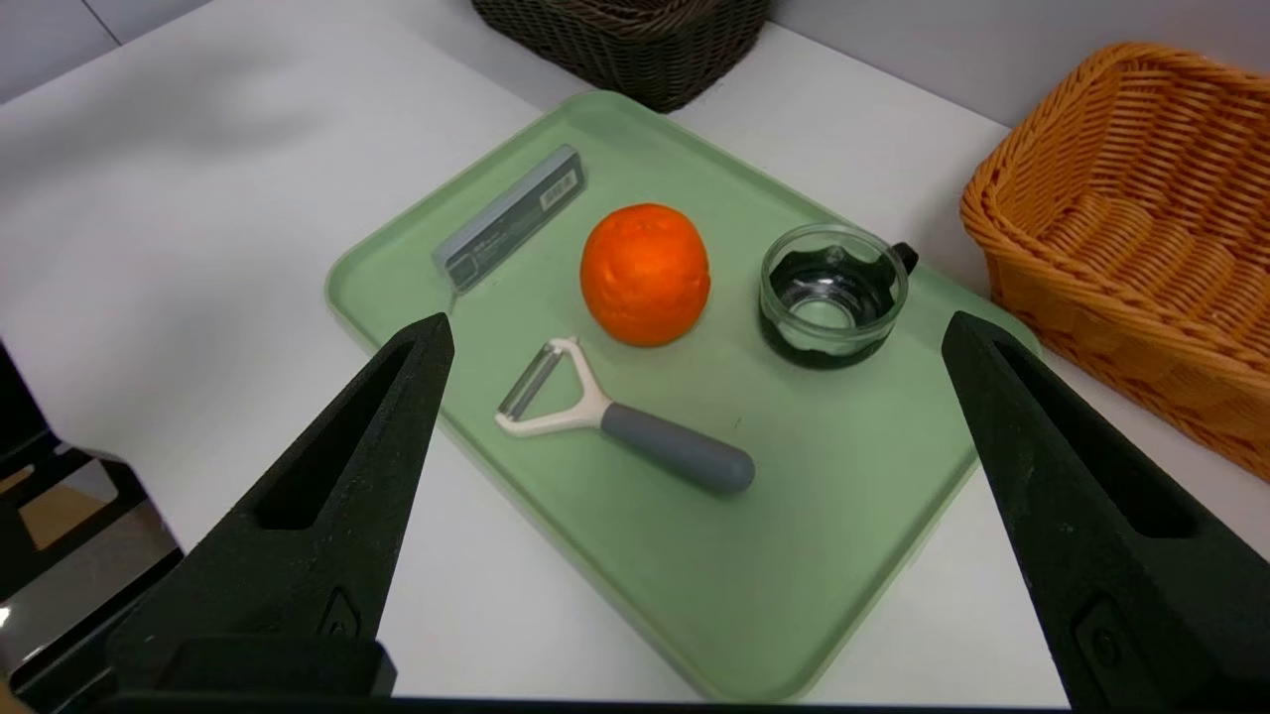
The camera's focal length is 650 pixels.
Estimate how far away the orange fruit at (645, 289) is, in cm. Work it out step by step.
Physical size: about 7.8 cm
Opposite edges: (645, 203), (645, 345)
Size in the image = 345 - 203 = 142 px
Distance from the camera = focal length * physical size / size in the image = 650 * 7.8 / 142 = 35.7 cm
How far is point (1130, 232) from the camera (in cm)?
39.2
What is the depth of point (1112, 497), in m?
0.083
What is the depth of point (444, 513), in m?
0.346
